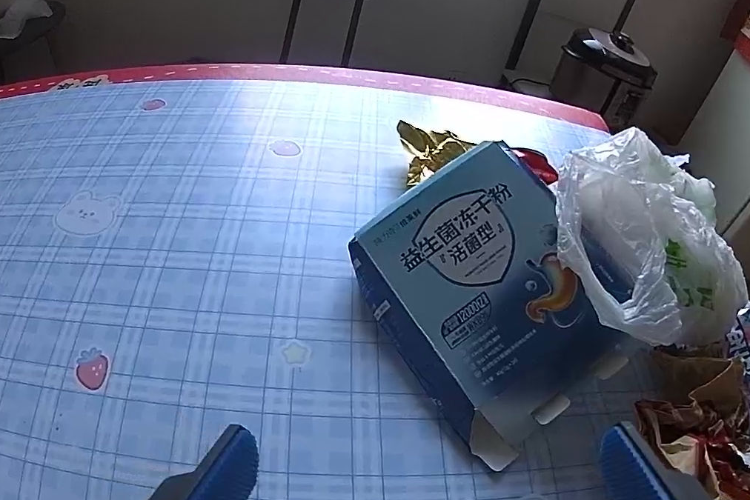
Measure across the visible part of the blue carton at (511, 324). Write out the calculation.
Actual span ≈ 16.2 cm
Endpoints: (414, 188), (568, 404)
Span in pixels = √((568 − 414)² + (404 − 188)²) = 265 px
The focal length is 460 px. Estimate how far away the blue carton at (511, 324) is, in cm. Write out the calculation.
Distance from the camera = focal length × actual span ÷ span in pixels = 460 × 16.2 ÷ 265 = 28.1 cm
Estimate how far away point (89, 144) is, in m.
0.336
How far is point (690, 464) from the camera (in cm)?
21.6
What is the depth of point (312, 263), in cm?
31.2
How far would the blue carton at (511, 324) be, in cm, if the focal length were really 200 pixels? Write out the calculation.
Distance from the camera = focal length × actual span ÷ span in pixels = 200 × 16.2 ÷ 265 = 12.2 cm
